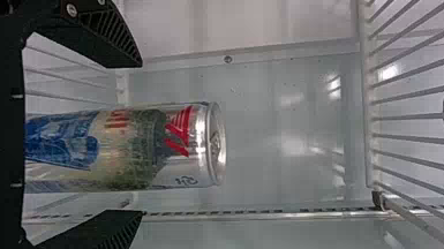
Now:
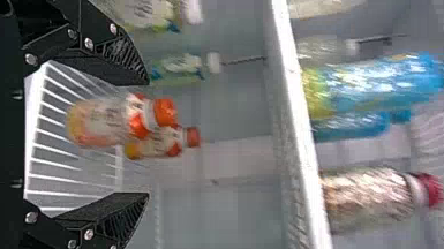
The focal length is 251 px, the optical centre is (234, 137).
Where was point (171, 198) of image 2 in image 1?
[147, 87]
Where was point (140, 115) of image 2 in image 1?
out of view
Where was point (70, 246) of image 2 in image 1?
on the gripper
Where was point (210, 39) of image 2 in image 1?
out of view
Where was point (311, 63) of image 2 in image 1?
out of view
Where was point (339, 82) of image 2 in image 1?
out of view
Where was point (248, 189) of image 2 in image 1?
[291, 73]
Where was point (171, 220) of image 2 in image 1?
hidden
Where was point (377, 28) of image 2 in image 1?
out of view
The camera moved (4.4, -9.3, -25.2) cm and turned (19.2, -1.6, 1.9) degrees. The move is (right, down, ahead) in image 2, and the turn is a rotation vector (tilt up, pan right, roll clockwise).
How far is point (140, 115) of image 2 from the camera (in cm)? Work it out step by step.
In image 1: out of view, so can't triangulate
Depth by eye ≈ 30.8 cm
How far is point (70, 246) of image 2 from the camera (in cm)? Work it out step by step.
In image 1: it moves with the camera, so can't triangulate
Depth by eye ≈ 11.3 cm
